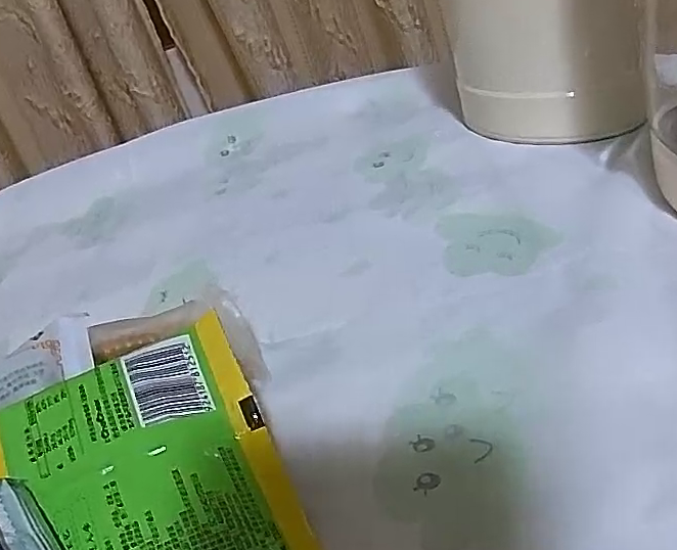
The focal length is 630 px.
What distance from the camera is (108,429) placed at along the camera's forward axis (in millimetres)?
170

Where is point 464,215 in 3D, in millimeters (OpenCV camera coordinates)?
(60, -30, 296)

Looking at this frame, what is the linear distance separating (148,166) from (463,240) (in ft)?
0.98

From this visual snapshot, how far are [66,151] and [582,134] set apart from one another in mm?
877

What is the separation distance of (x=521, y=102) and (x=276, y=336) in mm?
205

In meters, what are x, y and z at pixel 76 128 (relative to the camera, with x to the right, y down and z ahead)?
(-0.423, -0.264, 0.972)

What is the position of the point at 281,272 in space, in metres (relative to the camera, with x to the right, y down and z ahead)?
(-0.026, -0.001, 0.293)

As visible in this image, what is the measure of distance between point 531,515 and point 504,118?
263 mm

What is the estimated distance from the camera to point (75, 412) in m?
0.18

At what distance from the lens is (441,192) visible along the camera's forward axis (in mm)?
322

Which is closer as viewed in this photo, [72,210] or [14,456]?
[14,456]

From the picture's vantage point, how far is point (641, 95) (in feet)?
1.13

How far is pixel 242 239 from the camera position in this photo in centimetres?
33.7

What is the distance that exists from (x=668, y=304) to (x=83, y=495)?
0.20m

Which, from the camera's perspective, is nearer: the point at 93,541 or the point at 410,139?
the point at 93,541

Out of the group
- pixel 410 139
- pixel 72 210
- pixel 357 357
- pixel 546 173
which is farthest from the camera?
pixel 72 210

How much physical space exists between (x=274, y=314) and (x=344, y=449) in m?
0.09

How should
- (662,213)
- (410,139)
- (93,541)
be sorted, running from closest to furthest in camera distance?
1. (93,541)
2. (662,213)
3. (410,139)

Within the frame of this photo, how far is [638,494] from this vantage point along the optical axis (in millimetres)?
145

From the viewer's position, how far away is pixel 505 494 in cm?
15.7

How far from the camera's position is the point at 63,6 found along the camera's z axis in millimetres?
805

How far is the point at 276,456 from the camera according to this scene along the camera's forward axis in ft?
0.57

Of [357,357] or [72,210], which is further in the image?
[72,210]
